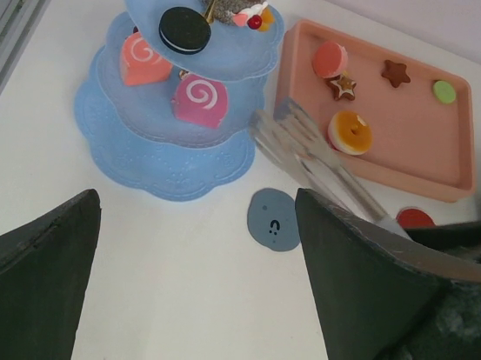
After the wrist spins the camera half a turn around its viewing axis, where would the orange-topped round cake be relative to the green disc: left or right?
right
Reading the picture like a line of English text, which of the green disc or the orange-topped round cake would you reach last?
the green disc
